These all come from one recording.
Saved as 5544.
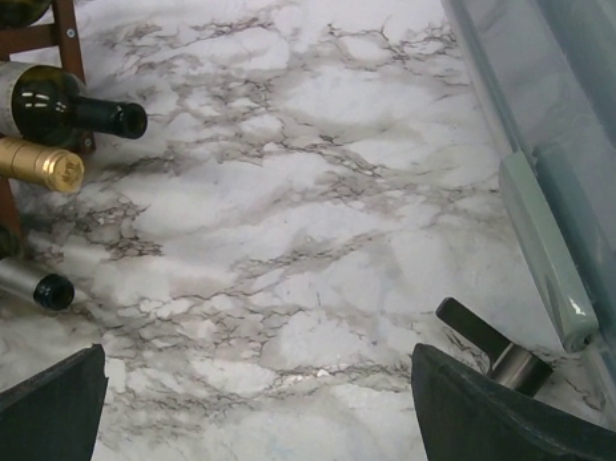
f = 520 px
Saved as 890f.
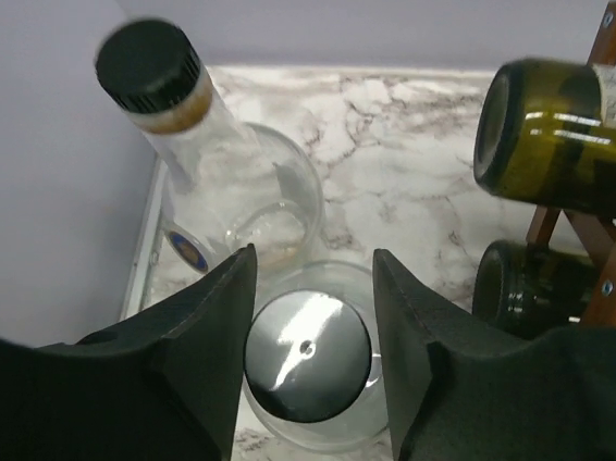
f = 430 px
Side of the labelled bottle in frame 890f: right.
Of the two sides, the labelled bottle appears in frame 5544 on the left.
